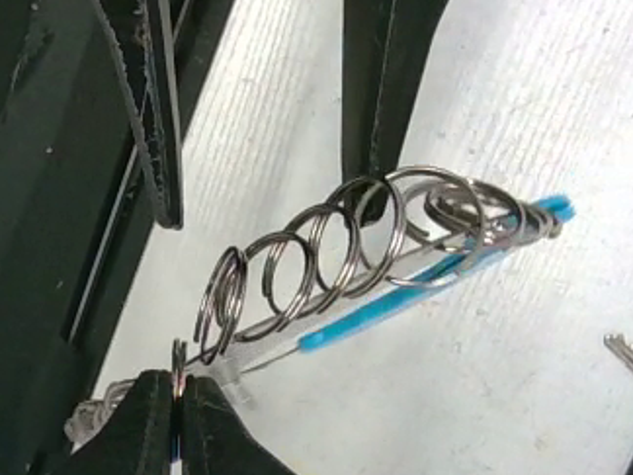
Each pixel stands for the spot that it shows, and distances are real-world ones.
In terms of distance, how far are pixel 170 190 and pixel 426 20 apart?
0.053 meters

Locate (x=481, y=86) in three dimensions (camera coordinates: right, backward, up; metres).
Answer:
(0.067, -0.340, 0.062)

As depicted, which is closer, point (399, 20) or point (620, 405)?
point (399, 20)

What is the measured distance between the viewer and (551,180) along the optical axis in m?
0.338

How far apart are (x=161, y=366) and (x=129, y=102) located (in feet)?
0.785

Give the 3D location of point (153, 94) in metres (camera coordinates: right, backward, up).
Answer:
(-0.028, -0.132, 0.024)

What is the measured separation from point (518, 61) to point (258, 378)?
0.174 metres

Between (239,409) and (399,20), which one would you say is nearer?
(399,20)

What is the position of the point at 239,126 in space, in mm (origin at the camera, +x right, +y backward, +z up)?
(-35, -349, 50)

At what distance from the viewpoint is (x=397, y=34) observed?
13.2 cm

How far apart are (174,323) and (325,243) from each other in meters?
0.079

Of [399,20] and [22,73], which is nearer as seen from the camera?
[399,20]

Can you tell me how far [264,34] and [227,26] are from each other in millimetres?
18

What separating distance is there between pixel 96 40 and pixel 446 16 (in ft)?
0.506

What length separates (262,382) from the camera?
34.8 cm

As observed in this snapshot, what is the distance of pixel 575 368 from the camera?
0.339m

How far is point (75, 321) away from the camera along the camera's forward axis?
1.171 feet

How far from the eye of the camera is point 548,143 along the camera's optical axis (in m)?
0.339

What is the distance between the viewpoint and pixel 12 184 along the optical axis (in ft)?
1.166

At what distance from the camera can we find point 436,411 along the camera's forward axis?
34.3cm

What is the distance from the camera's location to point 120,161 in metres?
0.353
